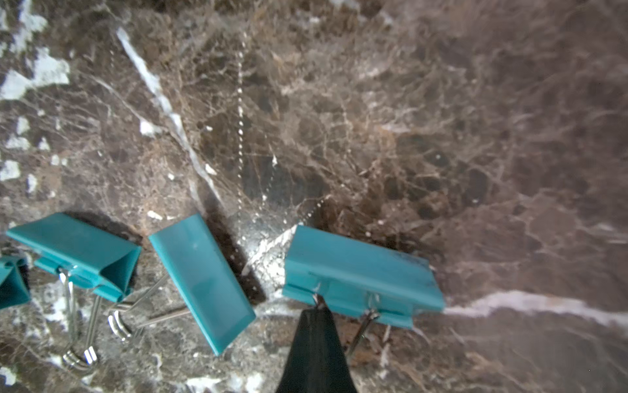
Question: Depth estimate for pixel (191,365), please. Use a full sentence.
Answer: Pixel (191,365) appears at a camera distance of 0.117 m.

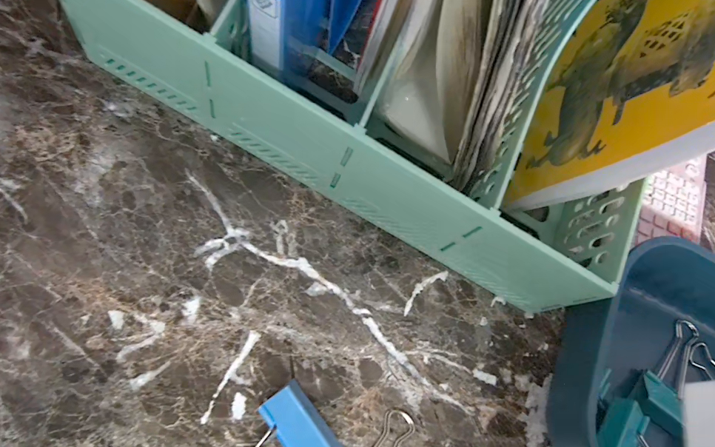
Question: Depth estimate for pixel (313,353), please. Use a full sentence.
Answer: Pixel (313,353) appears at a camera distance of 0.308 m.

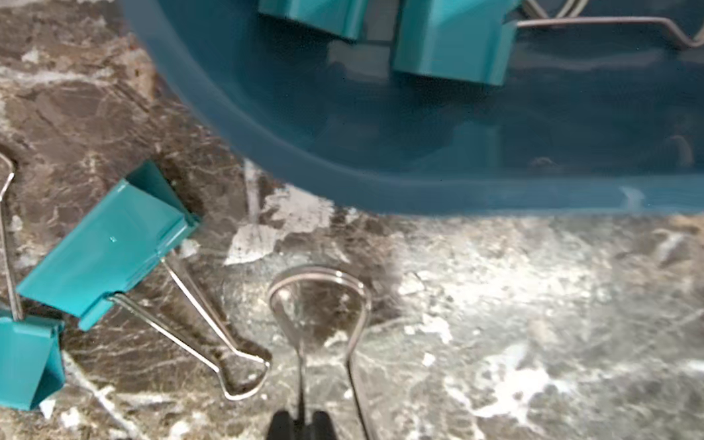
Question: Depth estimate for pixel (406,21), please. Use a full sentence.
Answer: Pixel (406,21) appears at a camera distance of 0.109 m.

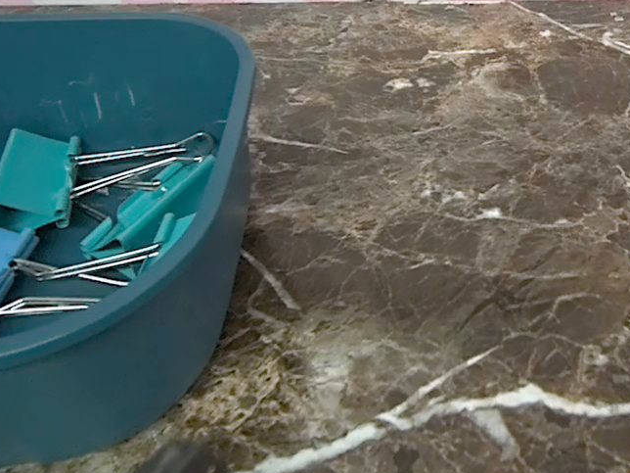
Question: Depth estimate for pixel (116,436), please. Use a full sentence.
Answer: Pixel (116,436) appears at a camera distance of 0.249 m.

